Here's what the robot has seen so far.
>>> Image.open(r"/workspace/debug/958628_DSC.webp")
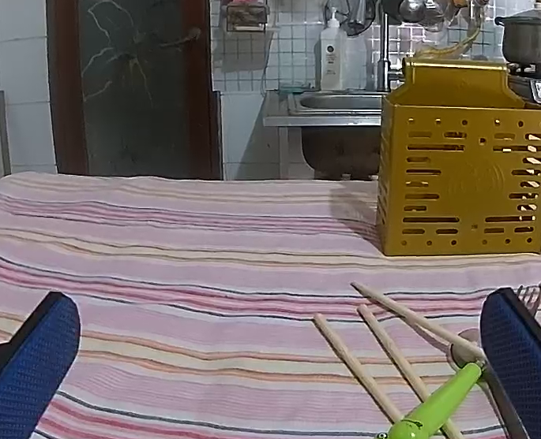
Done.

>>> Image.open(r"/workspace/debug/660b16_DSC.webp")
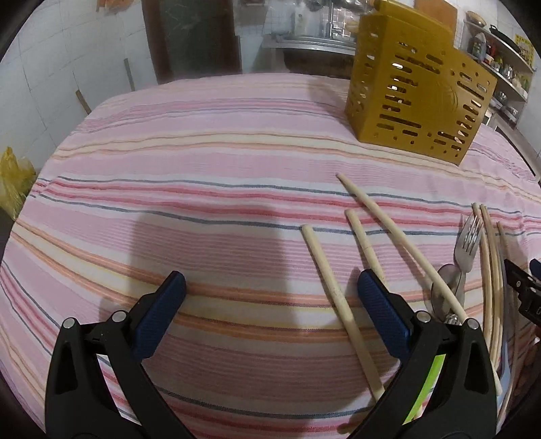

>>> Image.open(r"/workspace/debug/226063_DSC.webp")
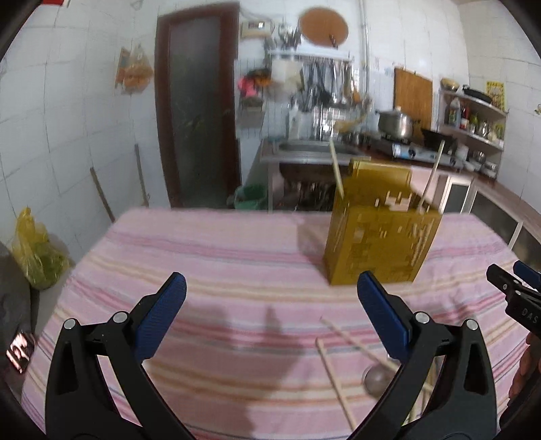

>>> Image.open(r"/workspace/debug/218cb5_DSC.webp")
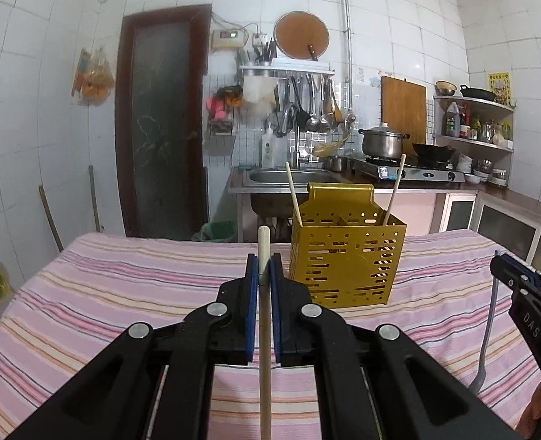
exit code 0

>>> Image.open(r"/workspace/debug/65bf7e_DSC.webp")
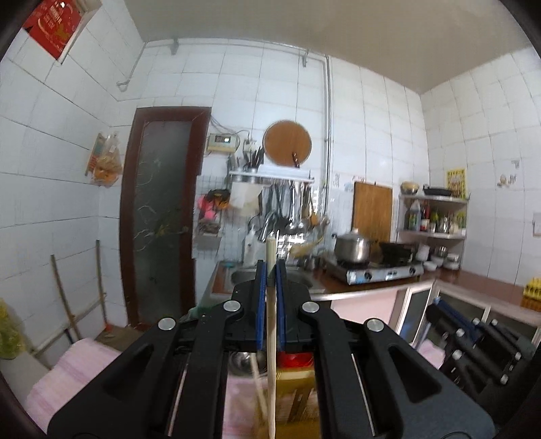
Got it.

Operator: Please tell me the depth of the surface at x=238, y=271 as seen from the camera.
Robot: 123.2 cm
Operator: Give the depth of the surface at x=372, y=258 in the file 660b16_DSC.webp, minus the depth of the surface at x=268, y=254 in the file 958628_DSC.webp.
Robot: -30.0 cm
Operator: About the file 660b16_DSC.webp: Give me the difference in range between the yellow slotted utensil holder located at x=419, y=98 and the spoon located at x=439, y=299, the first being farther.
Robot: 4.3 cm
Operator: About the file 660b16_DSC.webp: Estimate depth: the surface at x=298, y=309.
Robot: 9.6 cm
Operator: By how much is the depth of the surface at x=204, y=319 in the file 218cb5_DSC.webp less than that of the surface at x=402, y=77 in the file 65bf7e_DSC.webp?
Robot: 149.1 cm
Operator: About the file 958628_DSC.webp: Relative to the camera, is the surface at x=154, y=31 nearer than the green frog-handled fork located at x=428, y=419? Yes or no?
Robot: no
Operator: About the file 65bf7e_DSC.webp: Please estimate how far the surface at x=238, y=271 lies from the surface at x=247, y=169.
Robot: 66.3 cm
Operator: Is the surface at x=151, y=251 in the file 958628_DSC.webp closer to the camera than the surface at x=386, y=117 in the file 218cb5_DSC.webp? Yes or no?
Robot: yes
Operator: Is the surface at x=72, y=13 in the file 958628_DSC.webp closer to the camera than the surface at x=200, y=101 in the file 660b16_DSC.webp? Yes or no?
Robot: no
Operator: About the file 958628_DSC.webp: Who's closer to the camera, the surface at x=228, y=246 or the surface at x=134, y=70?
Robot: the surface at x=228, y=246
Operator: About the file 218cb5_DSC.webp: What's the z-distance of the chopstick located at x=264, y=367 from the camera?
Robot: 11.2 cm
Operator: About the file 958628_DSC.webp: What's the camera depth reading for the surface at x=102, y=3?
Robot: 156.0 cm
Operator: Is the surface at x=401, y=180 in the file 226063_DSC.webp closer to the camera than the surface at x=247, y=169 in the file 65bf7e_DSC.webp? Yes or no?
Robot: yes
